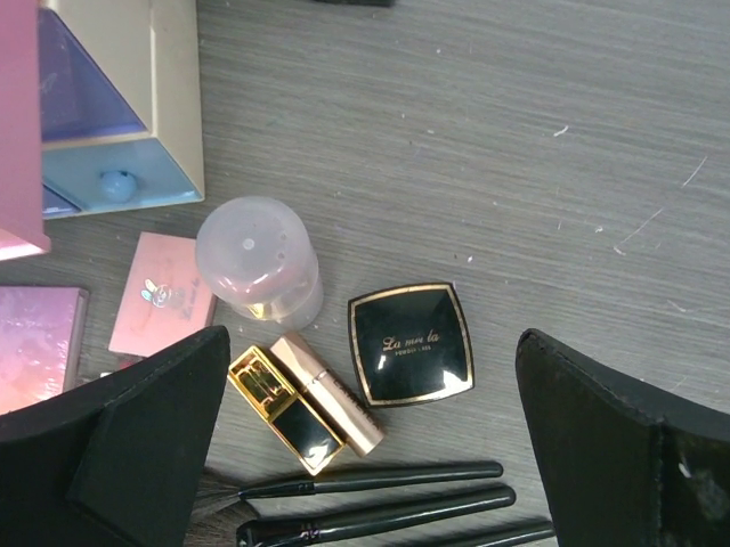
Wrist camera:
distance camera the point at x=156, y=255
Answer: The depth is 29.8 centimeters.
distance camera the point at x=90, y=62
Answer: The depth is 18.8 centimeters.
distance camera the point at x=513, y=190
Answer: The depth is 31.8 centimeters.
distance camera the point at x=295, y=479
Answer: The depth is 26.7 centimeters.
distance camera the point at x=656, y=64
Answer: The depth is 34.2 centimeters.
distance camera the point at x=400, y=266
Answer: The depth is 30.5 centimeters.
